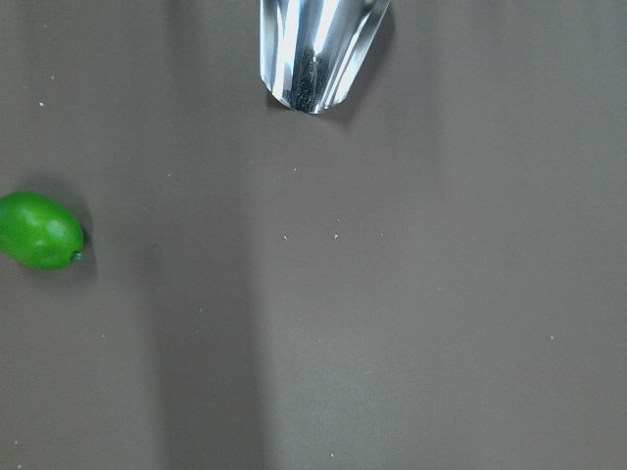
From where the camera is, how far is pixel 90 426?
375 mm

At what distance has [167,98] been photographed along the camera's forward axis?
366mm

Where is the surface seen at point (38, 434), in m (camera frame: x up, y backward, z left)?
(-0.168, -0.376, 0.230)

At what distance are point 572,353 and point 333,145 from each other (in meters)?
0.256

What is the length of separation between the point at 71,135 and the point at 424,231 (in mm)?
297

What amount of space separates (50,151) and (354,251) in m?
0.261

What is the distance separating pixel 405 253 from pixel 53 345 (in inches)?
11.76

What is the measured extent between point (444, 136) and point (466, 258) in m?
0.099

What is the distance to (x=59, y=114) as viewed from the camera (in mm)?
368

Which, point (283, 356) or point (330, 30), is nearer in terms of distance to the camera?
point (330, 30)

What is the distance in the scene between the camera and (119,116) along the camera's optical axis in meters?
0.367

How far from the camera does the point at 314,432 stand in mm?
371

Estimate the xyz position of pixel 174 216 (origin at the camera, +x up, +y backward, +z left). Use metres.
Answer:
(0.014, -0.368, 0.114)

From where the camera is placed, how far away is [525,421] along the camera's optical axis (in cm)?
36.8

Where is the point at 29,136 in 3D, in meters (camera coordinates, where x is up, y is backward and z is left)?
(0.079, -0.369, 0.233)

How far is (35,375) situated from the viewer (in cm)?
37.5

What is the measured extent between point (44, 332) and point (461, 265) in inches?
13.63

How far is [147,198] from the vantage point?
1.209ft

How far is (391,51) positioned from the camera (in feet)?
1.184

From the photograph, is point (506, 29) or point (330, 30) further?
point (506, 29)
